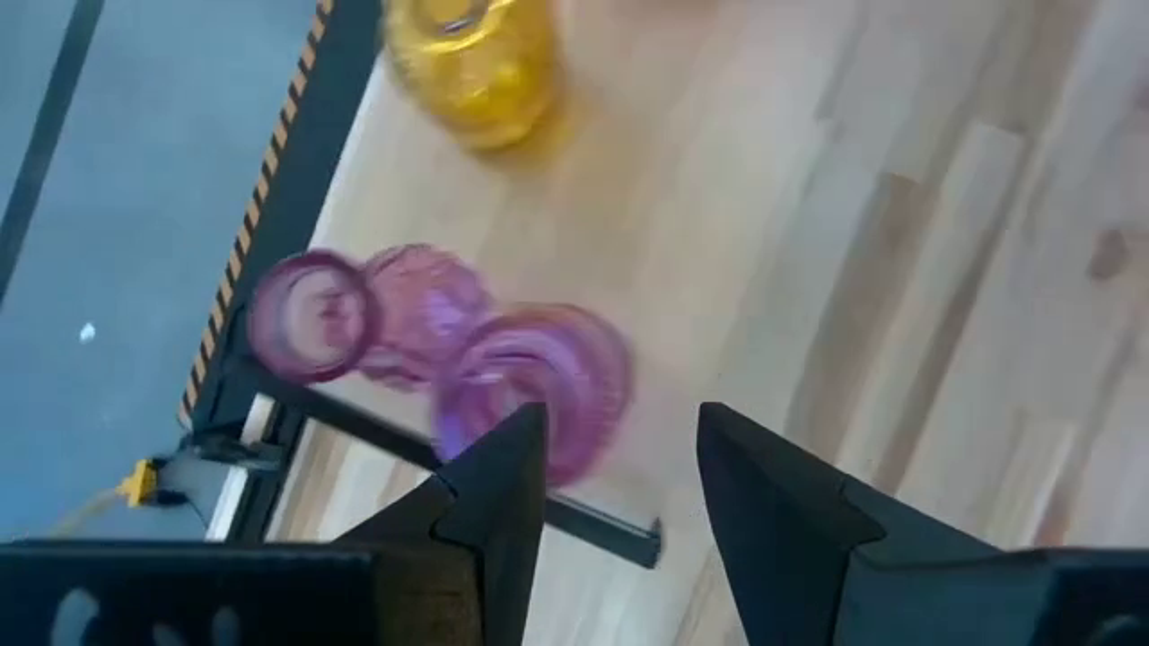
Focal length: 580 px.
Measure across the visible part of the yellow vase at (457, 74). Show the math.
Actual size ≈ 5.7 cm
Opposite edges: (395, 74), (555, 74)
Apparent size = 555 - 395 = 160 px
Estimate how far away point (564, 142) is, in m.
0.265
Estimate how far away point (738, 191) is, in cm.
25.7
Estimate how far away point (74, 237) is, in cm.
139.8
